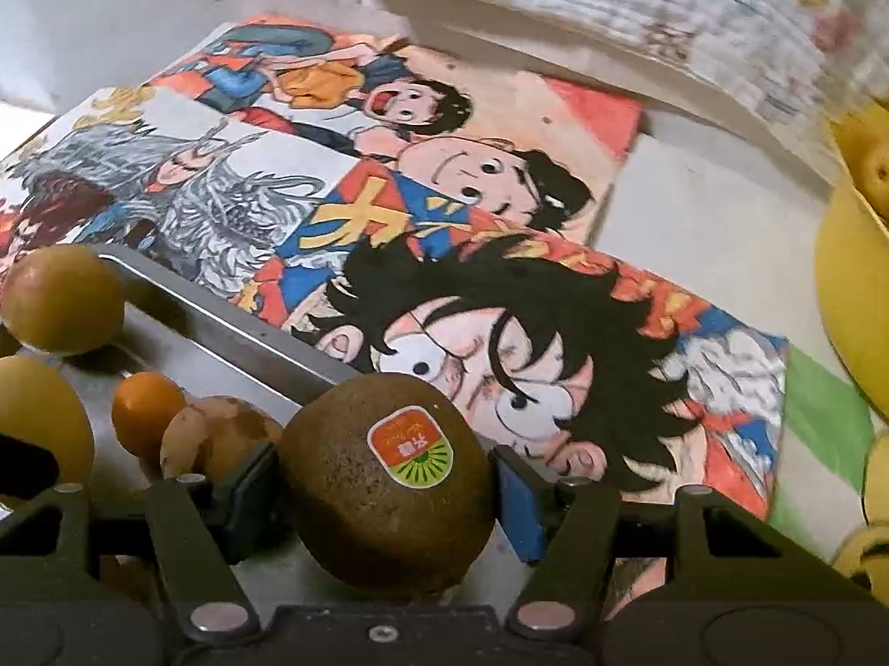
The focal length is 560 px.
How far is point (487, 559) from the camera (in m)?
0.190
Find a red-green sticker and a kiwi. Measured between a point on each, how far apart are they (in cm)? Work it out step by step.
Red-green sticker: pixel (408, 442), depth: about 12.3 cm
Kiwi: pixel (392, 503), depth: about 11.6 cm
Offset in the image plane: about 1.3 cm
Depth offset = 12.3 - 11.6 = 0.7 cm
Distance = sqrt(offset in the image plane^2 + depth offset^2) = sqrt(1.3^2 + 0.7^2) = 1.5 cm
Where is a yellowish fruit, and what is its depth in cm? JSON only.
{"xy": [61, 295], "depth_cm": 21.7}
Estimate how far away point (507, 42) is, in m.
0.359
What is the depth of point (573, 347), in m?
0.245
